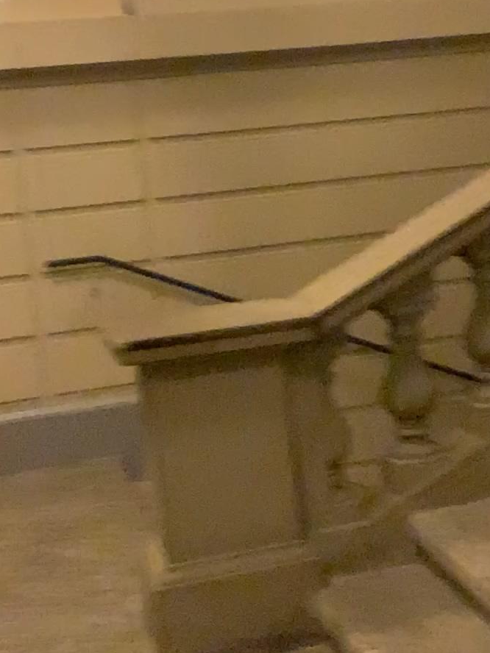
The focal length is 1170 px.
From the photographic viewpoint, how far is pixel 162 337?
3376 mm

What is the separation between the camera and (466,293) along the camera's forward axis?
3.66 metres

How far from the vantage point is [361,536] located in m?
3.62

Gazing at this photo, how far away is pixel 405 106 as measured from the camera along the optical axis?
3648 millimetres

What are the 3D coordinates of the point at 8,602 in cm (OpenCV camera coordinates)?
(-78, 91, 406)

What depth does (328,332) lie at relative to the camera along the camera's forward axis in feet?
11.5

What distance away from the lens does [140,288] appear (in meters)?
3.70

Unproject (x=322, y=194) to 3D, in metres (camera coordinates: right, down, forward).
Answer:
(0.25, -0.42, 3.69)

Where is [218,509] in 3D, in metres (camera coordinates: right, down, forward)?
(-0.08, 0.53, 3.47)

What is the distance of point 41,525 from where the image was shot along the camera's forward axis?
4.79 metres

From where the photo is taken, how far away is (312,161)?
3676 millimetres

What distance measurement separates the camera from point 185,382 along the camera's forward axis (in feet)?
11.1
